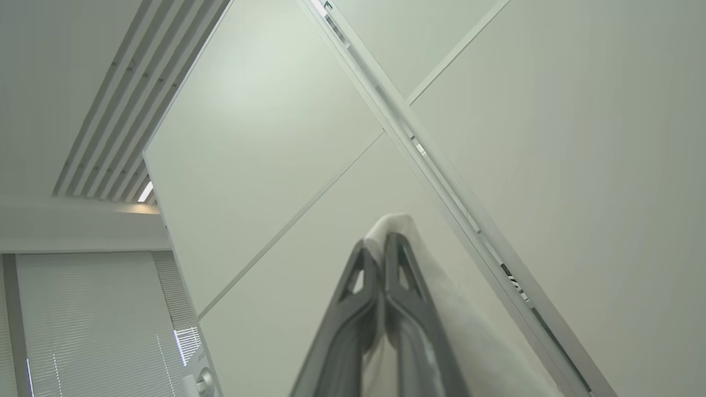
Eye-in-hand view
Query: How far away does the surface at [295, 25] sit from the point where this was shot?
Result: About 39.4 inches.
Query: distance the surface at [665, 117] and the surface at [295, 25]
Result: About 34.8 inches.
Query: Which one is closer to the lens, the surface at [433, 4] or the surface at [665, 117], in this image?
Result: The surface at [665, 117].
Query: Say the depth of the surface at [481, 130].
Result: About 27.1 inches.
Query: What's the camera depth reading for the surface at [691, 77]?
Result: About 18.9 inches.
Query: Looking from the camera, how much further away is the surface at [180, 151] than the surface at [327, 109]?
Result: About 15.9 inches.
